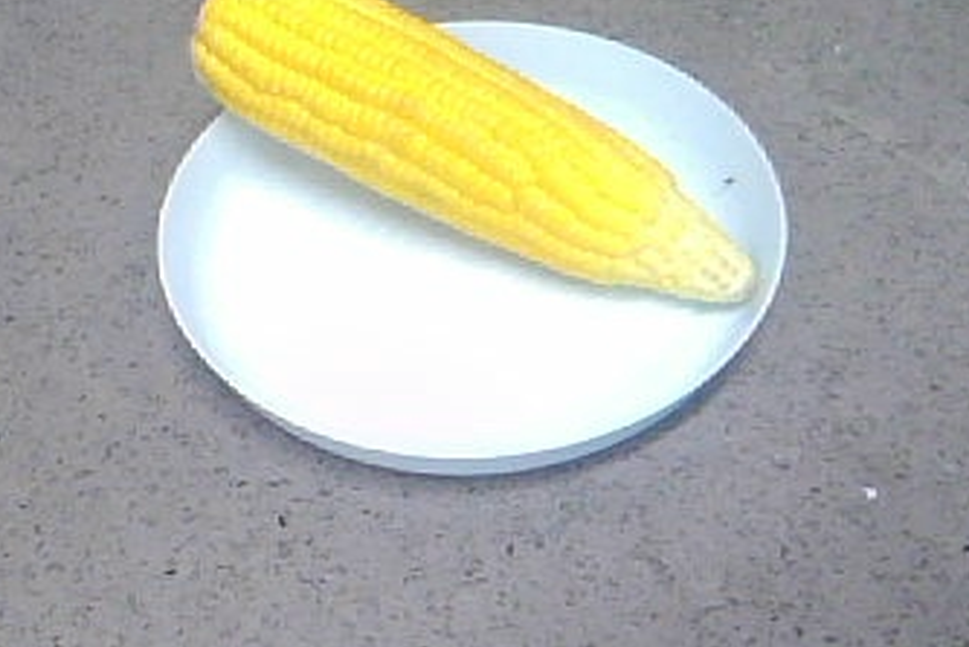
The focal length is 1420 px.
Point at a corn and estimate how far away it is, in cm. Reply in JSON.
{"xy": [311, 56], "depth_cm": 41.3}
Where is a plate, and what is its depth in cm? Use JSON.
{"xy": [396, 340], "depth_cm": 41.5}
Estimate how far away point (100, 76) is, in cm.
50.6
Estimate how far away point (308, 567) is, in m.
0.38
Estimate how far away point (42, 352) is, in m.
0.43
